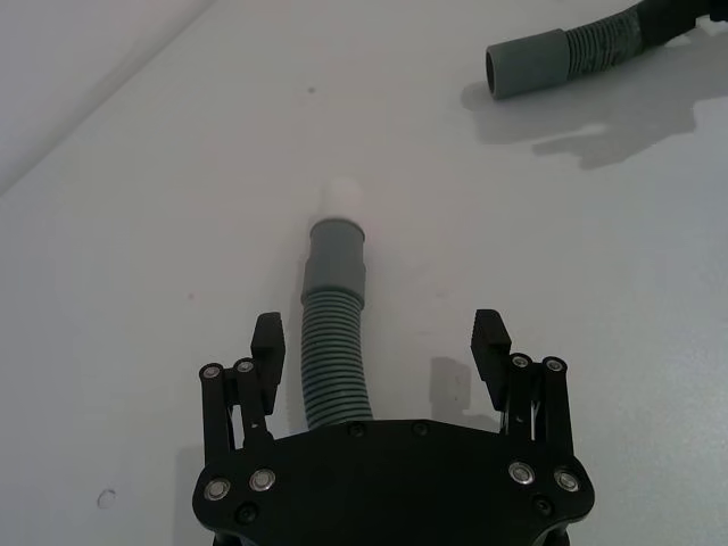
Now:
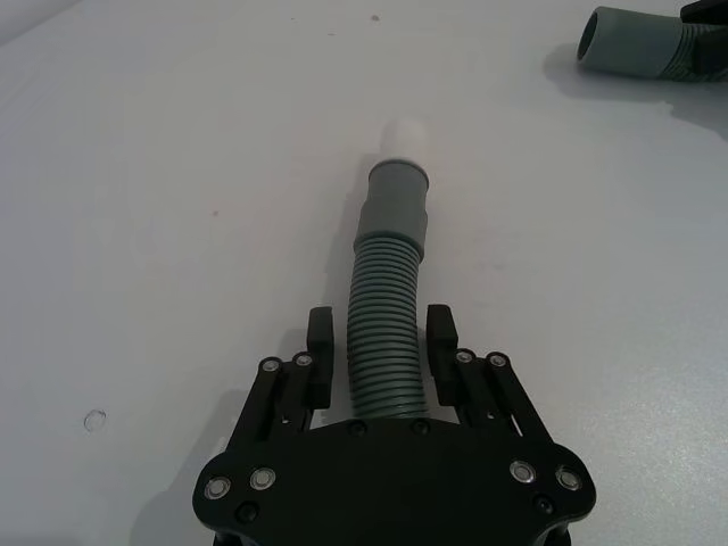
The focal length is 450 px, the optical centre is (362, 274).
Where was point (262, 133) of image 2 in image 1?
[211, 222]
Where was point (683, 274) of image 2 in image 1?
[588, 269]
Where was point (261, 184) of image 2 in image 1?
[212, 267]
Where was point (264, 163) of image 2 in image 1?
[214, 248]
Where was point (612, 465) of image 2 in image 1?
hidden
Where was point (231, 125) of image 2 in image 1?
[186, 220]
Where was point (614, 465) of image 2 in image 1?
hidden
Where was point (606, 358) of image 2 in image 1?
hidden
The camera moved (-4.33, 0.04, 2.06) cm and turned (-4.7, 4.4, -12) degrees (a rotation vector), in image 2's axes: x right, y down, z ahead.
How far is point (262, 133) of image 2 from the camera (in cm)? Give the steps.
Match in image 1: (211, 222)
Lens distortion: small
Corrected for the turn = (211, 222) rotated by (4.7, -4.4, 12) degrees = (188, 147)
Disparity in x = 188 - 262 = -74 px
Pixels from centre = 188 - 362 = -174 px
Depth = (focal length × move right - pixels from centre × move ahead) / disparity = (450 × (-4.33) - (-174) × 2.06) / (-74) = (-1948.5 - (-358.44)) / (-74) = -1590.06 / (-74) = 21.5 cm
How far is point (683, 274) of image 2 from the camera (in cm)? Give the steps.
Match in image 1: (588, 269)
Lens distortion: small
Corrected for the turn = (588, 269) rotated by (4.7, -4.4, 12) degrees = (547, 275)
Disparity in x = 547 - 683 = -136 px
Pixels from centre = 547 - 362 = 185 px
Depth = (focal length × move right - pixels from centre × move ahead) / disparity = (450 × (-4.33) - 185 × 2.06) / (-136) = (-1948.5 - 381.1) / (-136) = -2329.6 / (-136) = 17.1 cm
